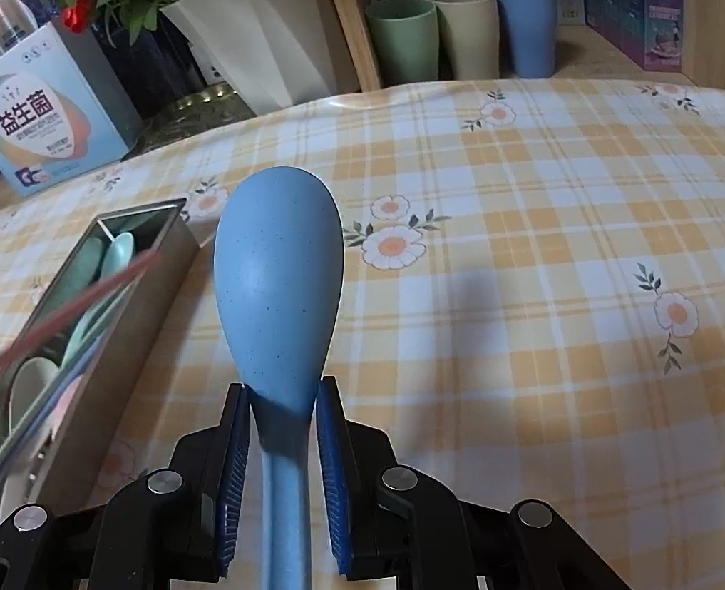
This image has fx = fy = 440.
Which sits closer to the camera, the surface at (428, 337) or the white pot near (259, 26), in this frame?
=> surface at (428, 337)
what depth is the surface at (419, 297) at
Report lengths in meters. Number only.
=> 0.242
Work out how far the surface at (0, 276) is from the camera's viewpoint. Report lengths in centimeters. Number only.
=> 37.2
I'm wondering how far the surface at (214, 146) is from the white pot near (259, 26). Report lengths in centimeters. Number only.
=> 13.4
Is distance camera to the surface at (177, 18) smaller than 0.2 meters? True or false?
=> false
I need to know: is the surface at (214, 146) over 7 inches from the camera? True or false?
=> true
